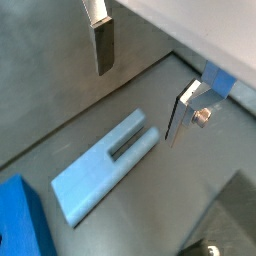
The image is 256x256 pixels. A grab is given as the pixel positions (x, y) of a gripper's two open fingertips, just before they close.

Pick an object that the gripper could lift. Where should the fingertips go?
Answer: [[96, 141], [127, 188]]

